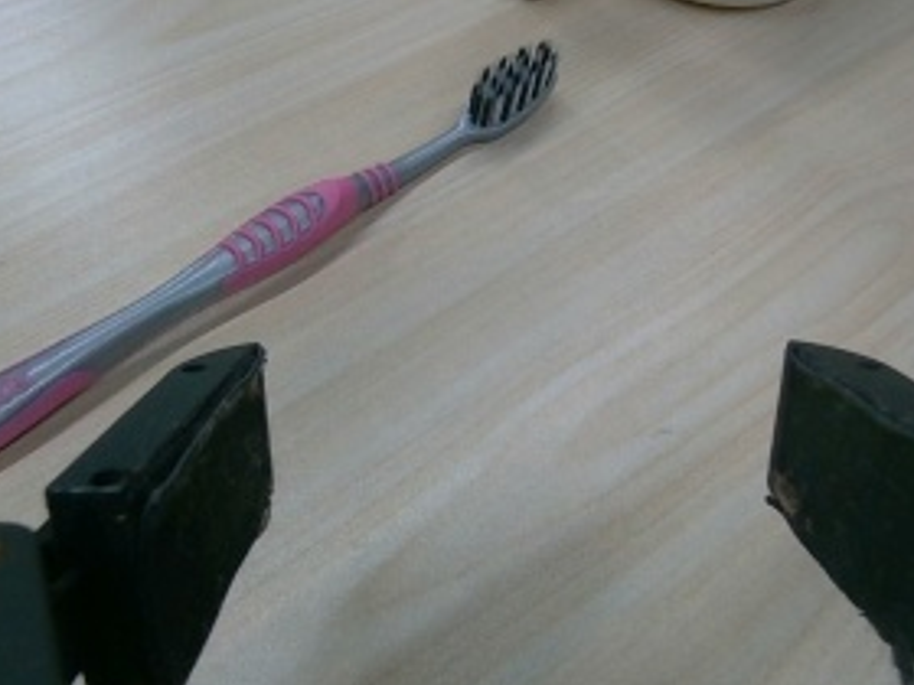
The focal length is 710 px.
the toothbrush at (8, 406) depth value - 14cm.
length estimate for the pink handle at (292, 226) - 4cm.
